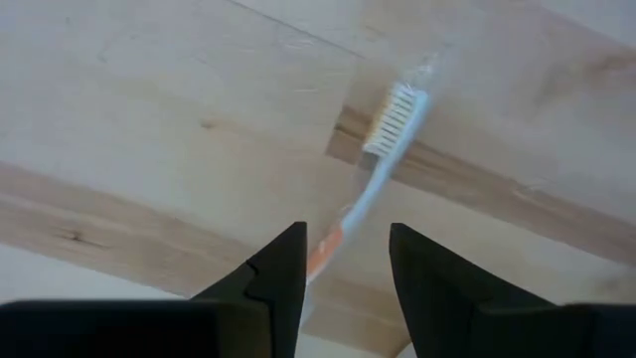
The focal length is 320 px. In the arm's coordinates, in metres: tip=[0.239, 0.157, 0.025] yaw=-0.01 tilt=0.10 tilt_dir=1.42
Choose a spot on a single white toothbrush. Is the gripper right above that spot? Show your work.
Single white toothbrush: pixel (381, 178)
Going straight down, the gripper lands at: (340, 198)
Error right in the picture: about 0.017 m
Error up in the picture: about 0.010 m
Picture right, in the arm's axes = (cos(yaw), sin(yaw)) = (cos(-0.01), sin(-0.01)) = (1.000, -0.010)
Picture up, in the arm's axes = (-sin(yaw), cos(yaw)) = (0.010, 1.000)
Move = error right * picture right + error up * picture up = 0.017 * (1.000, -0.010) + 0.010 * (0.010, 1.000) = (0.017, 0.010) m
Goal = tip + move = (0.239, 0.157) + (0.017, 0.010) = (0.256, 0.167) m
Distance to move = sqrt(0.017^2 + 0.010^2) = 0.01972 m
Lined up (within 0.02 m)? 0.01972 < 0.02, so yes
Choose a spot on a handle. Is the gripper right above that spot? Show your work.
Handle: pixel (326, 249)
Going straight down, the gripper lands at: (340, 198)
Error right in the picture: about -0.007 m
Error up in the picture: about -0.023 m
Picture right, in the arm's axes = (cos(yaw), sin(yaw)) = (cos(-0.01), sin(-0.01)) = (1.000, -0.010)
Picture up, in the arm's axes = (-sin(yaw), cos(yaw)) = (0.010, 1.000)
Move = error right * picture right + error up * picture up = -0.007 * (1.000, -0.010) + (-0.023) * (0.010, 1.000) = (-0.007, -0.023) m
Goal = tip + move = (0.239, 0.157) + (-0.007, -0.023) = (0.232, 0.134) m
Distance to move = sqrt((-0.007)^2 + (-0.023)^2) = 0.024 m
Lined up (within 0.02 m)? 0.024 >= 0.02, so no
